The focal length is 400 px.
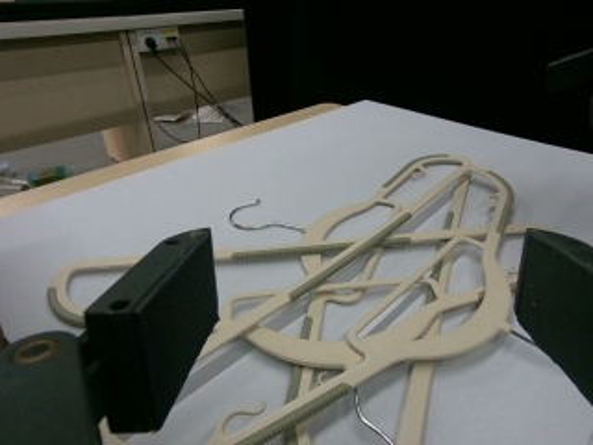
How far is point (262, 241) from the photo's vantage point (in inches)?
14.21

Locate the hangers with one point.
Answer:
[386,238]

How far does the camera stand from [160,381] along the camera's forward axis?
7.3 cm

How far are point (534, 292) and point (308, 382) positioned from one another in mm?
171

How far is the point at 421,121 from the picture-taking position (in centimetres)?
61.4

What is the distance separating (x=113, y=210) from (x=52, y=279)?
109 mm

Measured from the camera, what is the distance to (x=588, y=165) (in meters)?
0.46

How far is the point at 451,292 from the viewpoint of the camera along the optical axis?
29.2cm

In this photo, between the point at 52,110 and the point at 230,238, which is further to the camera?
the point at 52,110

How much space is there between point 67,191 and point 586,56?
0.55 meters

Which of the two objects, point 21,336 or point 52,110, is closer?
point 21,336

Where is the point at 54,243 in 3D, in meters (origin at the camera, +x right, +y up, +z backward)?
(-0.212, -0.019, -0.374)

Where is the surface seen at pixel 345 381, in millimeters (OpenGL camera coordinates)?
(29, -91, -229)

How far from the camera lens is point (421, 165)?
18.47 inches

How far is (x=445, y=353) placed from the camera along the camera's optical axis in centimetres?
24.4

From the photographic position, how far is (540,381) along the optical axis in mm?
224

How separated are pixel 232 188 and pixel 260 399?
0.27m

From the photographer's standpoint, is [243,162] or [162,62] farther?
[162,62]
